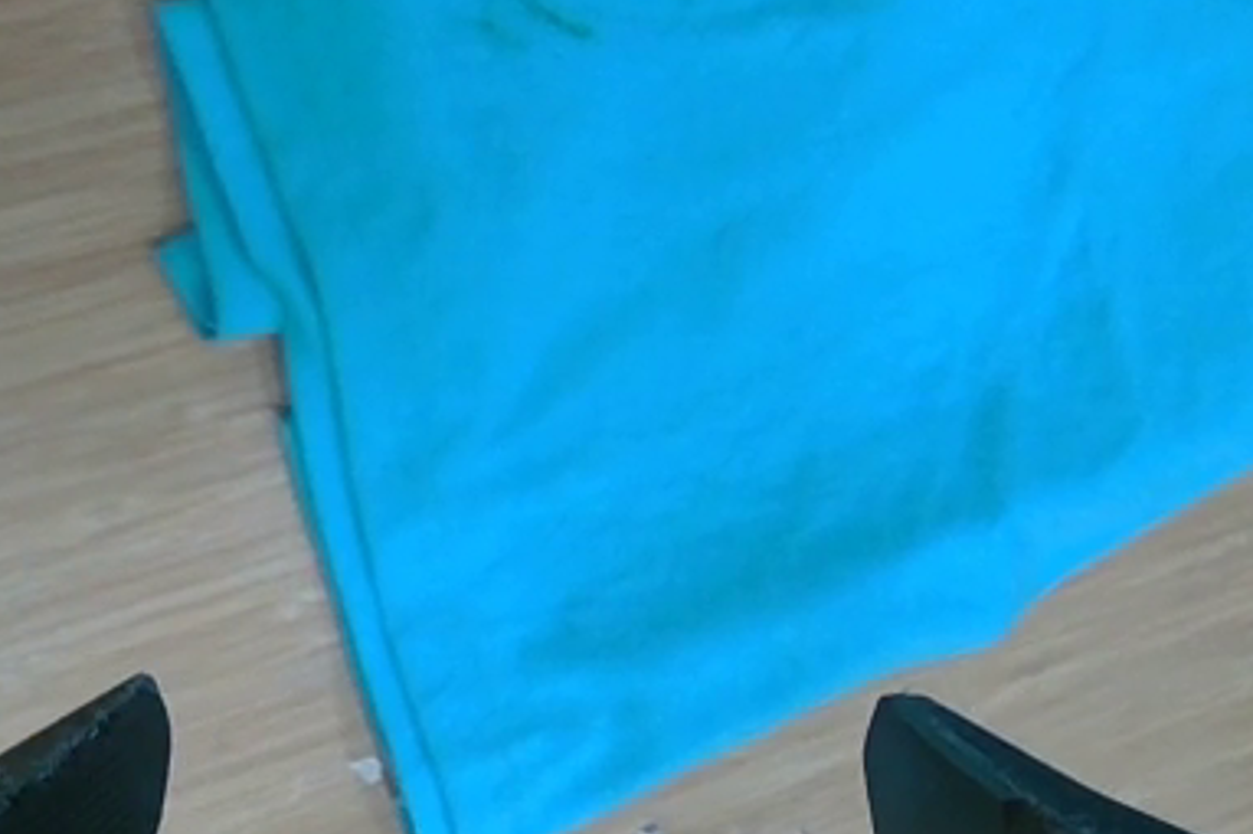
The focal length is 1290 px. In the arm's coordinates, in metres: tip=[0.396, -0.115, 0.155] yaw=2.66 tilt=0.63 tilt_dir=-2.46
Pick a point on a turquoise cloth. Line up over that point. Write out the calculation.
Turquoise cloth: pixel (760, 269)
Spot straight below the gripper: (357, 456)
Gap right in the picture: about 0.091 m
Gap up in the picture: about 0.036 m
Picture right, in the arm's axes = (cos(yaw), sin(yaw)) = (cos(2.66), sin(2.66)) = (-0.886, 0.463)
Picture up, in the arm's axes = (-sin(yaw), cos(yaw)) = (-0.463, -0.886)
Move = gap right * picture right + gap up * picture up = 0.091 * (-0.886, 0.463) + 0.036 * (-0.463, -0.886) = (-0.097, 0.010) m
New position = tip + move = (0.396, -0.115) + (-0.097, 0.010) = (0.299, -0.105) m
Distance to move = sqrt((-0.097)^2 + 0.010^2) = 0.098 m
Already lined up (within 0.02 m)? 0.098 >= 0.02, so no
